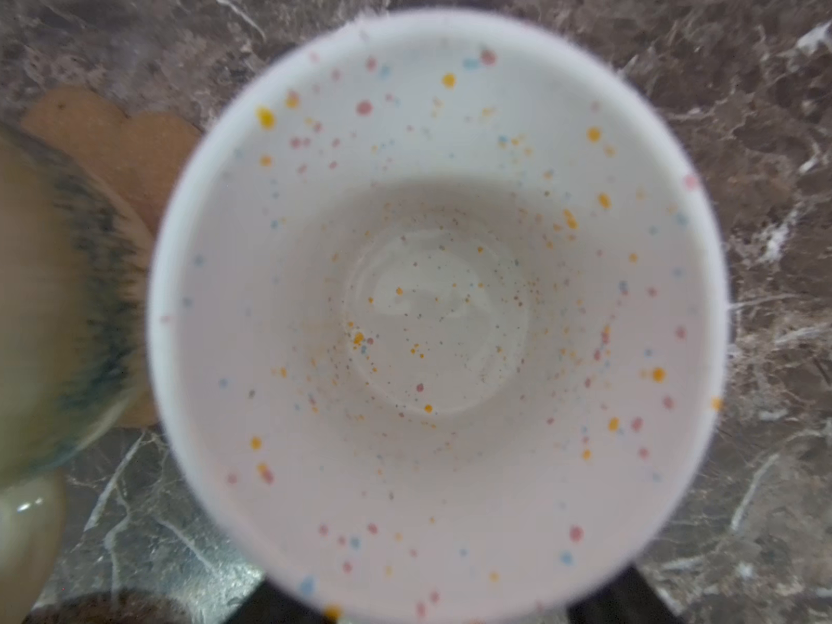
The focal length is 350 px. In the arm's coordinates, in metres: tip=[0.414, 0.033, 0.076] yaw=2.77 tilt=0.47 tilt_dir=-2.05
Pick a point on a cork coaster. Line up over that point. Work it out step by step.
Cork coaster: pixel (135, 150)
Going straight down, the gripper lands at: (437, 431)
Error right in the image ≈ -0.123 m
Error up in the image ≈ 0.112 m
Image right, in the arm's axes = (cos(yaw), sin(yaw)) = (cos(2.77), sin(2.77)) = (-0.932, 0.363)
Image up, in the arm's axes = (-sin(yaw), cos(yaw)) = (-0.363, -0.932)
Move = error right × image right + error up × image up = -0.123 × (-0.932, 0.363) + 0.112 × (-0.363, -0.932) = (0.074, -0.149) m
Target = tip + move = (0.414, 0.033) + (0.074, -0.149) = (0.488, -0.116) m
Length of the move = √(0.074² + (-0.149)²) = 0.166 m
Already lined up (within 0.02 m)? 0.166 ≥ 0.02, so no
